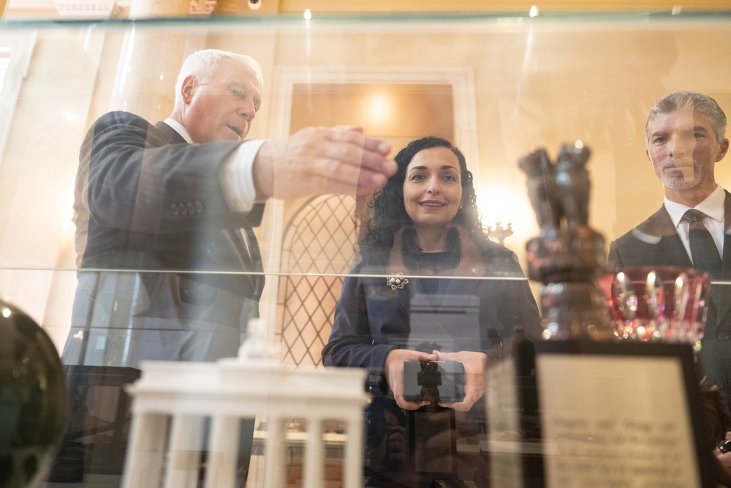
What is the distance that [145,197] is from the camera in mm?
470

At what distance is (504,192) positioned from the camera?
49 centimetres

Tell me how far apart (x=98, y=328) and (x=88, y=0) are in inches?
64.4

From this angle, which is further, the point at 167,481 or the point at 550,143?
the point at 550,143

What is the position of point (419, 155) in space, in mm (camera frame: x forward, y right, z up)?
(501, 58, 94)

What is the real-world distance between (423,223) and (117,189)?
12.5 inches

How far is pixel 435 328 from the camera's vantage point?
447 mm

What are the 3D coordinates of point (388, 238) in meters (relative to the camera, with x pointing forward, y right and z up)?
(0.48, 0.02, 0.01)

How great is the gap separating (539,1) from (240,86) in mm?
1407

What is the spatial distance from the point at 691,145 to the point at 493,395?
0.41 meters

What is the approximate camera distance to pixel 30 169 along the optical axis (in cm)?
54

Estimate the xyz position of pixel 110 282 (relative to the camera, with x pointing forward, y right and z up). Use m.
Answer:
(0.48, -0.26, -0.04)

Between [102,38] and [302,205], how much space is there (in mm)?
317

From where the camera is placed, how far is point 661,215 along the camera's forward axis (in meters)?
0.52

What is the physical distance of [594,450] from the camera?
0.28 m

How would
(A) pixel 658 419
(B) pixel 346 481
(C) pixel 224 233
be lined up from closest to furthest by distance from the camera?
1. (A) pixel 658 419
2. (B) pixel 346 481
3. (C) pixel 224 233

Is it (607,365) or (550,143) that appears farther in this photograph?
(550,143)

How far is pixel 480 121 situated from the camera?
0.52m

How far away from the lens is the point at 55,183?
532 millimetres

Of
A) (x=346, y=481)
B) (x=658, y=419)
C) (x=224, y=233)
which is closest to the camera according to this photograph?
(x=658, y=419)

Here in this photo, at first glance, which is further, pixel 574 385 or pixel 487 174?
pixel 487 174

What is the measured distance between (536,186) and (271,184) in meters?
0.24

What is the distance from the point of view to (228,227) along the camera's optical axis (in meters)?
0.46
